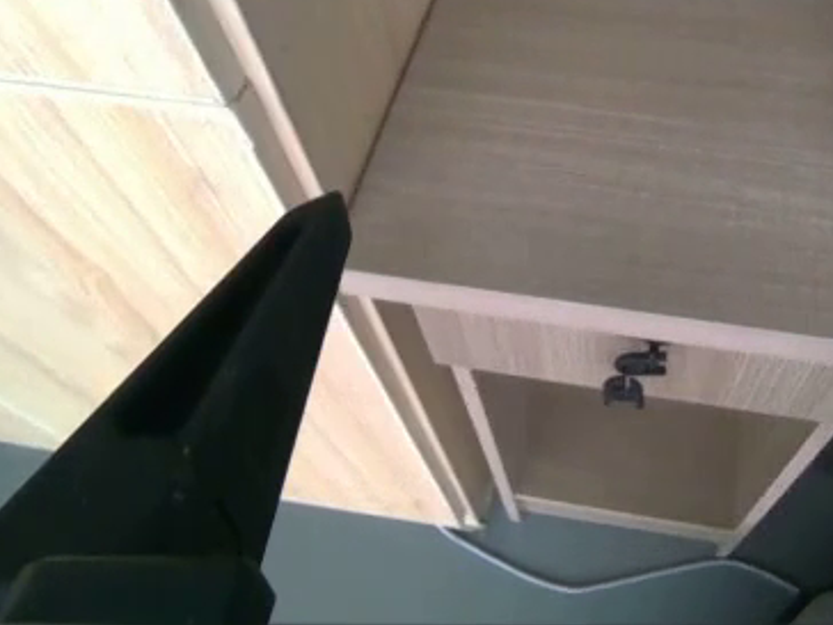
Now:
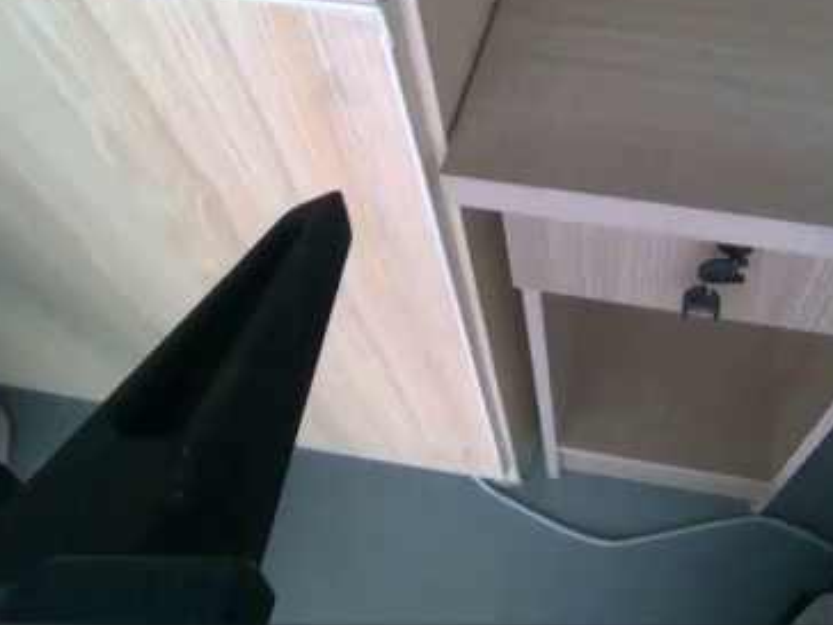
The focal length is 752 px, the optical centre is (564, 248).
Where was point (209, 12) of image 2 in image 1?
[51, 109]
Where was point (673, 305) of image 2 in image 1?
[599, 389]
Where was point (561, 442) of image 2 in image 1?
[517, 491]
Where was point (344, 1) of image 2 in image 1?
[190, 102]
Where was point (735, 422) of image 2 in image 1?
[698, 467]
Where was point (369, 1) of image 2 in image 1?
[217, 102]
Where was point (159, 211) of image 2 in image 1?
[50, 290]
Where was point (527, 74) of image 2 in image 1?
[432, 149]
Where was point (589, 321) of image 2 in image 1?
hidden
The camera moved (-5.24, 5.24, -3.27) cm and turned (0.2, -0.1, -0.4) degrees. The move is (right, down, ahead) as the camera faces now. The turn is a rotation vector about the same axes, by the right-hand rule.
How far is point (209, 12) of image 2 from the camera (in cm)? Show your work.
Same point in image 1: (51, 109)
Lens distortion: small
With the camera's turn undone = (51, 109) rotated by (-0.2, 0.1, 0.4) degrees = (54, 108)
Disparity in x = 54 - 209 = -155 px
Pixels from centre = 54 - 564 = -510 px
Depth = (focal length · move right - pixels from centre · move ahead) / disparity = (752 · (-5.24) - (-510) · (-3.27)) / (-155) = (-3940.48 - 1667.7) / (-155) = -5608.18 / (-155) = 36.2 cm
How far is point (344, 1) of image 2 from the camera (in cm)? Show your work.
Same point in image 1: (190, 102)
Lens distortion: small
With the camera's turn undone = (190, 102) rotated by (-0.2, 0.1, 0.4) degrees = (193, 102)
Disparity in x = 193 - 344 = -151 px
Pixels from centre = 193 - 564 = -371 px
Depth = (focal length · move right - pixels from centre · move ahead) / disparity = (752 · (-5.24) - (-371) · (-3.27)) / (-151) = (-3940.48 - 1213.17) / (-151) = -5153.65 / (-151) = 34.1 cm
